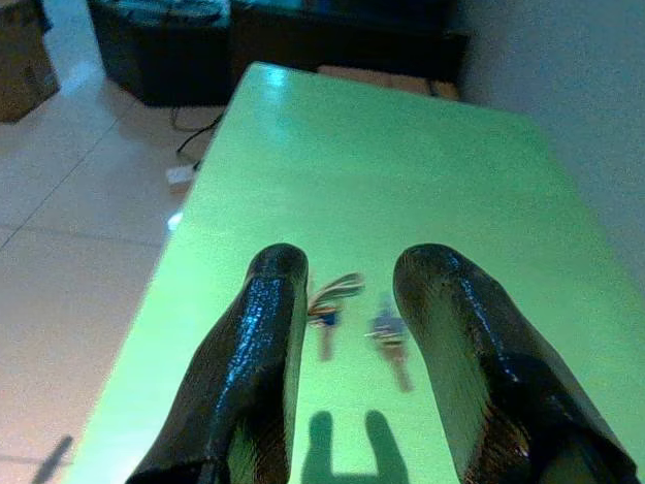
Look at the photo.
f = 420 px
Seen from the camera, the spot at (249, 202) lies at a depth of 16 inches.
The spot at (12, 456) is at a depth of 29 inches.
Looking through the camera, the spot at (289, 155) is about 19 inches away.
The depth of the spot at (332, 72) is 36 inches.
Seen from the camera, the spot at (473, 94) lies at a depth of 33 inches.
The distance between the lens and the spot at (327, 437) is 11 inches.
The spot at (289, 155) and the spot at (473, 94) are 21 inches apart.
